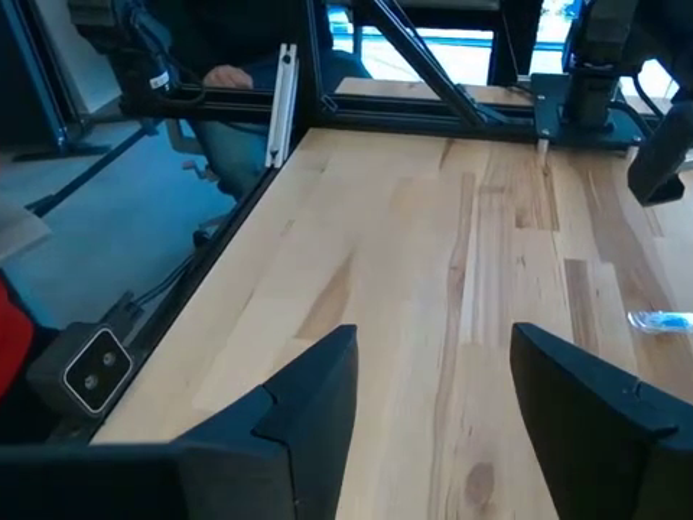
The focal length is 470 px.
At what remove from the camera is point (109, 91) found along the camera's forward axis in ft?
9.199

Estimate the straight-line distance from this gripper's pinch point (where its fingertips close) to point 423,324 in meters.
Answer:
0.258

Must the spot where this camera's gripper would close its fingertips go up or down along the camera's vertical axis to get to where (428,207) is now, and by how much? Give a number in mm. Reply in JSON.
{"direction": "up", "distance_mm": 73}

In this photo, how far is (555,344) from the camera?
0.291 ft

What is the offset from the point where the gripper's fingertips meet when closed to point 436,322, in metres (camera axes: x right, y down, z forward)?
(0.048, 0.031, 0.253)

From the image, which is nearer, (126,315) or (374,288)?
(126,315)

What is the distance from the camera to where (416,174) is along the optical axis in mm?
525

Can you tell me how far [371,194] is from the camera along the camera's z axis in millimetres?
501

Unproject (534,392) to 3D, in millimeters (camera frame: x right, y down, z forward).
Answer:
(37, 26, 88)

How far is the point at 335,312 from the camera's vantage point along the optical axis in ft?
1.239

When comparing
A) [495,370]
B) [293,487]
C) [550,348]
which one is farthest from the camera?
[495,370]

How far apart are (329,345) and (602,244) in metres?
0.400

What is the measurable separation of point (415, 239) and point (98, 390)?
27.5cm

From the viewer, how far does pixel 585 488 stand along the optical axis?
71mm

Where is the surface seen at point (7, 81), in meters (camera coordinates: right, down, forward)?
(-1.553, -0.824, 2.325)

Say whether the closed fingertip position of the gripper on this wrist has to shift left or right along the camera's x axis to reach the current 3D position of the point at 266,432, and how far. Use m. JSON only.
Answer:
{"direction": "left", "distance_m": 0.033}

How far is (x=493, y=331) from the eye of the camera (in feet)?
1.142

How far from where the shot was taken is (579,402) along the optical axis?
0.071 metres

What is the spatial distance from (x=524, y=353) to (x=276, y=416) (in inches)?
2.12

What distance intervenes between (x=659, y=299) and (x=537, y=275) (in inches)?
3.86

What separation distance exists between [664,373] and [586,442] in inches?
12.04

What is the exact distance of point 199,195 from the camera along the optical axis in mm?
2013

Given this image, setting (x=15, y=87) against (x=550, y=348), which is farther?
(x=15, y=87)

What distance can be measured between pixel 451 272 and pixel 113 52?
532 mm

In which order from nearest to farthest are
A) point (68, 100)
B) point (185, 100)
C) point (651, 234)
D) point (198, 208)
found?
point (651, 234)
point (185, 100)
point (198, 208)
point (68, 100)

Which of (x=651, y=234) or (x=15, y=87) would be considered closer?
(x=651, y=234)

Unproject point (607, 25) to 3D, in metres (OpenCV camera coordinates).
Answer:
(0.272, -0.246, 0.458)
